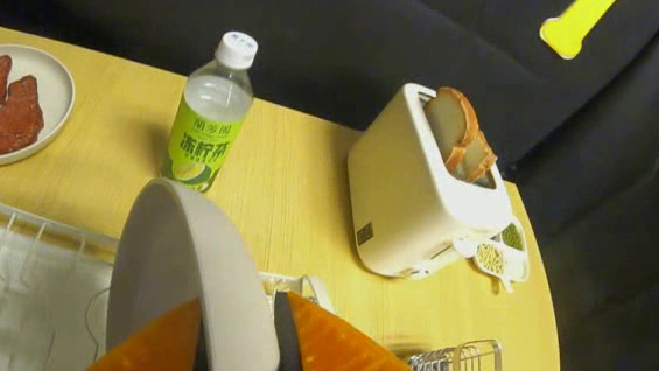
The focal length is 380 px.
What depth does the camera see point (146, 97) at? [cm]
about 43.8 cm
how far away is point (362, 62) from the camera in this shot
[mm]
about 589 mm
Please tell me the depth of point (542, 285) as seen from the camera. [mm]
about 598 mm
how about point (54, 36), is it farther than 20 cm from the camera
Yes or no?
yes
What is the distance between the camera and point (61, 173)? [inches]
about 12.7 in
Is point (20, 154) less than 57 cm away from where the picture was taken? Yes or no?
yes
